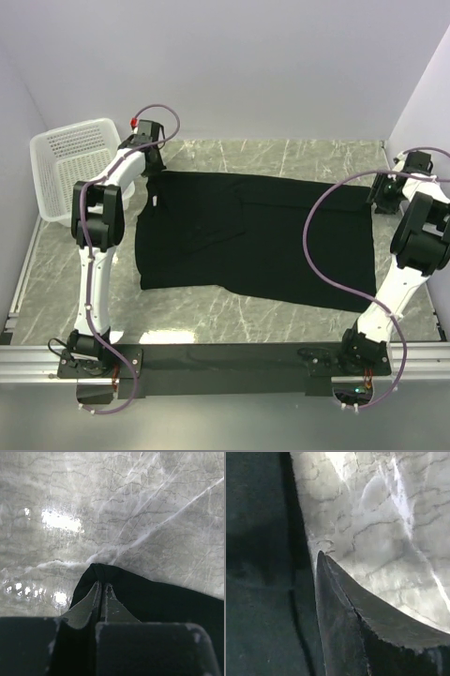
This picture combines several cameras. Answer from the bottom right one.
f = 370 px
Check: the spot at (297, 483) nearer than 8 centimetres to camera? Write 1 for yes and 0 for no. 0
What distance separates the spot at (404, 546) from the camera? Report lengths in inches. 6.0 inches
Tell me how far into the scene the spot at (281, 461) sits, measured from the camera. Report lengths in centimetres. 13.7 centimetres
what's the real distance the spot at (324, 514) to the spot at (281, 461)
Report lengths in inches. 1.1 inches
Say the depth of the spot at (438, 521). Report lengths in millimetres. 145 millimetres
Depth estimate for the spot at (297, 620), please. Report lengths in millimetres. 175 millimetres
